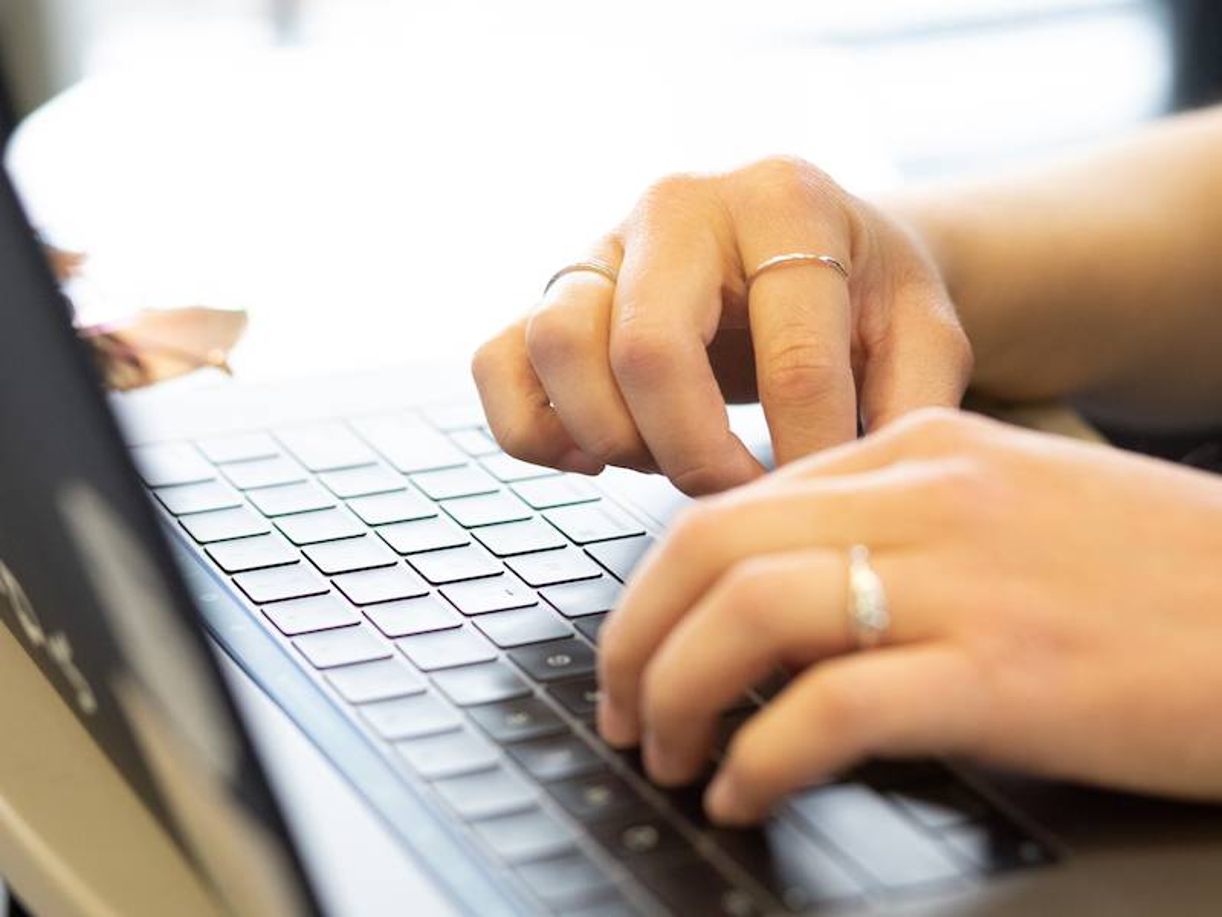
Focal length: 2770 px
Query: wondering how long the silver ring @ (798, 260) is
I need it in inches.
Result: 0.7 inches
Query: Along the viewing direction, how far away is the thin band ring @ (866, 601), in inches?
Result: 17.9 inches
